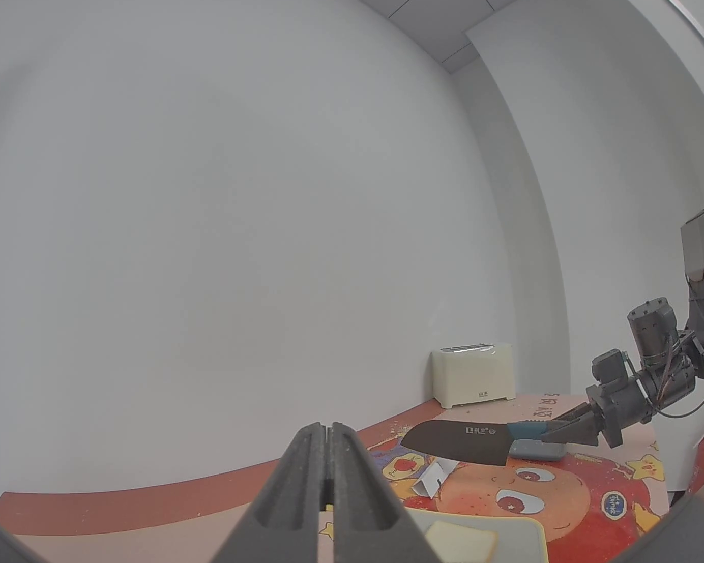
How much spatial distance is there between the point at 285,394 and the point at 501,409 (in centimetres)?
55.7

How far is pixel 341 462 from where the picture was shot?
63 mm

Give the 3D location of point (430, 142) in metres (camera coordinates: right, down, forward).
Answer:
(0.365, -0.631, 1.120)

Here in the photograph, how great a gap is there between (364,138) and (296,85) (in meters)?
0.270

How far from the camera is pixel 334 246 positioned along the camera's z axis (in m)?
0.633

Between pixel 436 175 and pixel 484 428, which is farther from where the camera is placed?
pixel 436 175

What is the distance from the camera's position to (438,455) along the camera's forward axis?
0.345 meters

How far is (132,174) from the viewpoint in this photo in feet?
1.181

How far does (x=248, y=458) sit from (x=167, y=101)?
2.453 feet

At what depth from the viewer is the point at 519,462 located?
350mm

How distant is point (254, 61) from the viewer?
0.583 m

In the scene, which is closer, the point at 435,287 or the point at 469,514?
the point at 469,514

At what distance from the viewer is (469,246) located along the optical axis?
3.709 feet

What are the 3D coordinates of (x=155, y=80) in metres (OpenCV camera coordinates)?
(-0.414, -0.455, 0.400)

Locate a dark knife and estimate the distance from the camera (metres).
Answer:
(460, 437), 0.333 metres

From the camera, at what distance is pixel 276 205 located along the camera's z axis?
21.66 inches

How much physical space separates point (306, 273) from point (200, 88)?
0.507m
